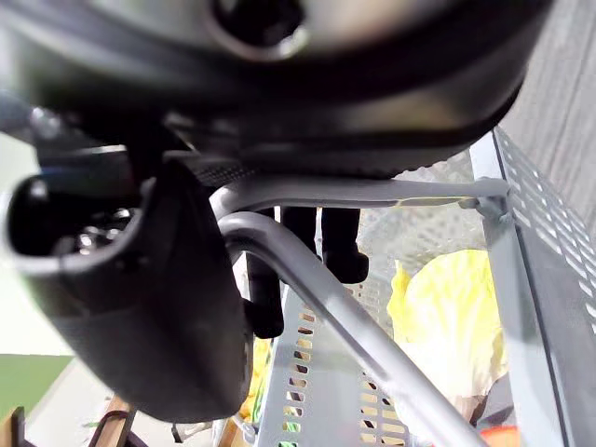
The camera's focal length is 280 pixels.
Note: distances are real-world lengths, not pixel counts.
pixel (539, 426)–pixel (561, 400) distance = 11 mm
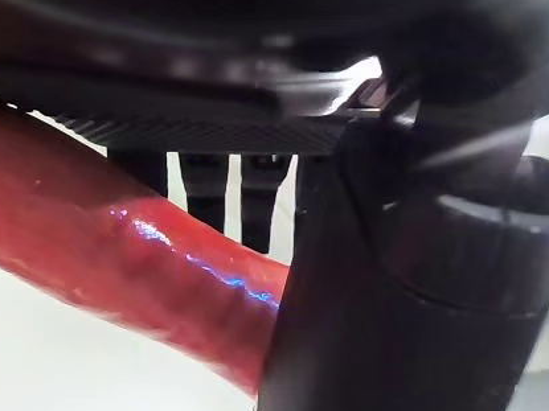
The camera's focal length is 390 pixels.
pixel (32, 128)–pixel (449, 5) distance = 71 mm
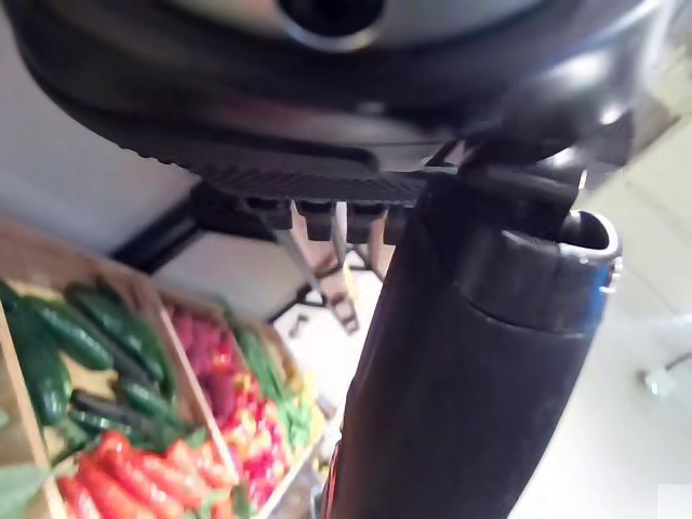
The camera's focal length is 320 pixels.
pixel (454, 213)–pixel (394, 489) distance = 60 mm
